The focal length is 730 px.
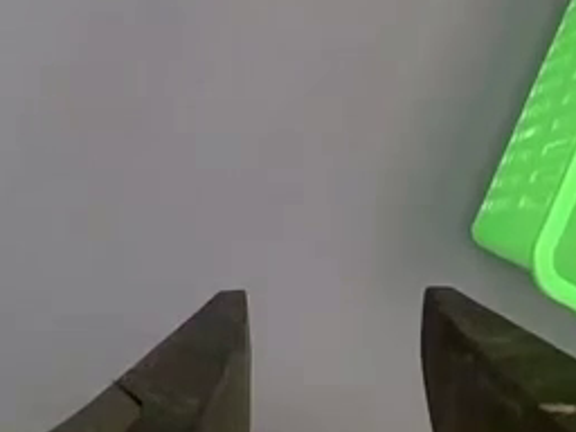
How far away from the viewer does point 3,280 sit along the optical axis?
0.177m

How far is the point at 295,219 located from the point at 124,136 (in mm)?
50

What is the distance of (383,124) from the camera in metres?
0.202

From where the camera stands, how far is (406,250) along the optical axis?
20.5cm

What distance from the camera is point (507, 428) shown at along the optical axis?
78 millimetres

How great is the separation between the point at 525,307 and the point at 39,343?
135 millimetres

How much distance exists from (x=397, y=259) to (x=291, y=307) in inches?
1.28

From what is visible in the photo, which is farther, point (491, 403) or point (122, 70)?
point (122, 70)

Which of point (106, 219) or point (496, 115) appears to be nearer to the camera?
point (106, 219)

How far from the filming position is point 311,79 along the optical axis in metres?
0.196

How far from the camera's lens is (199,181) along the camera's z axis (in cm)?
18.9

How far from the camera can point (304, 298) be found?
0.648 feet

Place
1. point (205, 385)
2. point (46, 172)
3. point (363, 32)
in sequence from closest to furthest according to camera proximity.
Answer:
point (205, 385), point (46, 172), point (363, 32)

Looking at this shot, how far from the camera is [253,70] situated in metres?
0.192

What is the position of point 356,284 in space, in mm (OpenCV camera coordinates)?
(18, 19, 201)

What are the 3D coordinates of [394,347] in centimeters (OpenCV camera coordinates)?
(2.9, 3.7, 20.5)

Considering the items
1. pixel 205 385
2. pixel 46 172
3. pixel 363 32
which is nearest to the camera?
pixel 205 385

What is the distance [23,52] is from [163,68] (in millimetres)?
34

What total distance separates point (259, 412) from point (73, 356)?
0.168ft

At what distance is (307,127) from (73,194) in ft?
0.208

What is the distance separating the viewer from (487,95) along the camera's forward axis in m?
0.210

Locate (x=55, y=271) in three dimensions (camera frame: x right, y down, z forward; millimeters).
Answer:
(-58, 14, 180)

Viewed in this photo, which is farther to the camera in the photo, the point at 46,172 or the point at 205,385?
the point at 46,172
